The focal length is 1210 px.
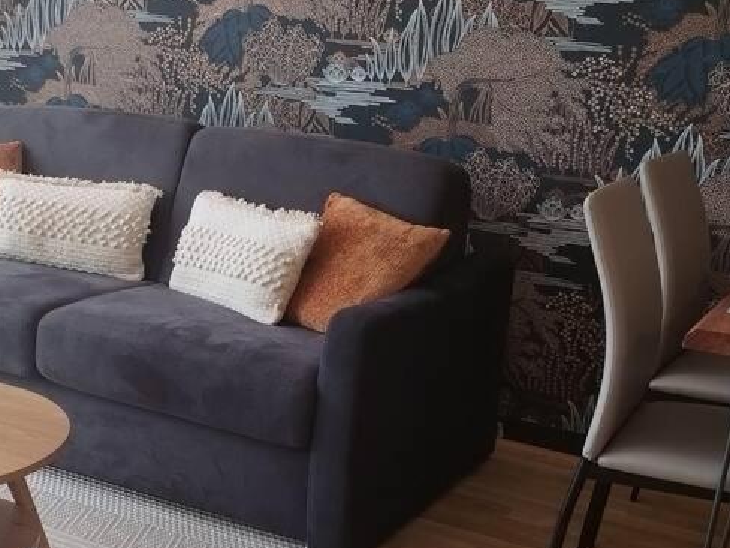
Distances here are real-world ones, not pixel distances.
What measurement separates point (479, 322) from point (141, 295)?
3.06 ft

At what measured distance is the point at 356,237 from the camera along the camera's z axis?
3238 mm

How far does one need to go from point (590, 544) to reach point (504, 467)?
1.83 ft

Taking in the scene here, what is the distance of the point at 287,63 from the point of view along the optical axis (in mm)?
3913

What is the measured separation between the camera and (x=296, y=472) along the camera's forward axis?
2860 mm

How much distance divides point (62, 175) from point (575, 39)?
1.64m

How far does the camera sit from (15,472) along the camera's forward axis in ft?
7.28

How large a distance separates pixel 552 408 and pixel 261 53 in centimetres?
145

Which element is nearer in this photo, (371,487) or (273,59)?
(371,487)

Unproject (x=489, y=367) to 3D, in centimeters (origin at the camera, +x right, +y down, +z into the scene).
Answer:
(35, 27, 349)

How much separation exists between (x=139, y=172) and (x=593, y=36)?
1403 mm

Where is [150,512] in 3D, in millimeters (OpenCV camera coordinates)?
(-549, 612, 3053)

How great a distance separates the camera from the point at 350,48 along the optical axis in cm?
381

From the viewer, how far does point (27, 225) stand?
3.61 meters

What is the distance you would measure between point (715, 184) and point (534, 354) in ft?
2.33

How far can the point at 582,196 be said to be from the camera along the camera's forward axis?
11.9ft

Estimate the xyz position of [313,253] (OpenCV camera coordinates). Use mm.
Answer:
(-140, -54, 3274)

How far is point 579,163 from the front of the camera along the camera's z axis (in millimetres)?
3598

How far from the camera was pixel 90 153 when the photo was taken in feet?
12.7

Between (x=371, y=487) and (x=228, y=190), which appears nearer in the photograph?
(x=371, y=487)

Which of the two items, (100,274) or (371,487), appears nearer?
(371,487)
